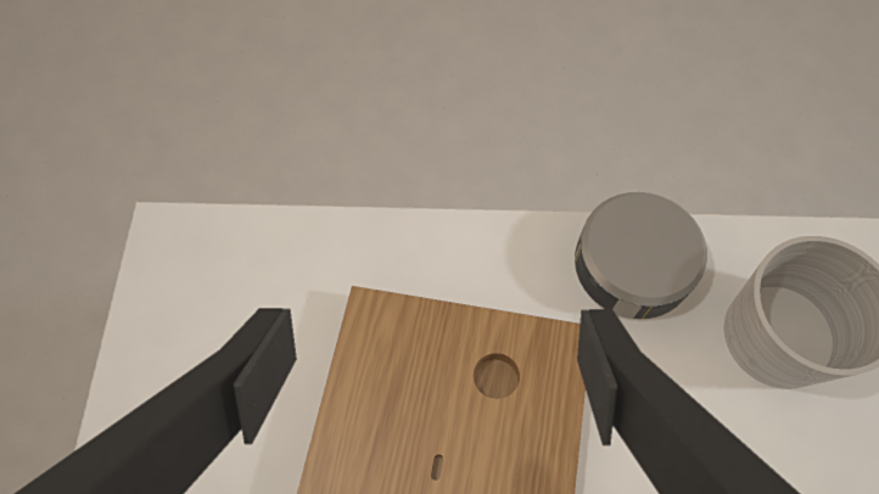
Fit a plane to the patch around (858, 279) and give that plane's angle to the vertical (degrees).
6 degrees

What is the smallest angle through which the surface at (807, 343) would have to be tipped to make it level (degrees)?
0 degrees

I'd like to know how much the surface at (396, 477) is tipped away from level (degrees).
0 degrees

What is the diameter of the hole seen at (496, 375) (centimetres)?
3.0 cm

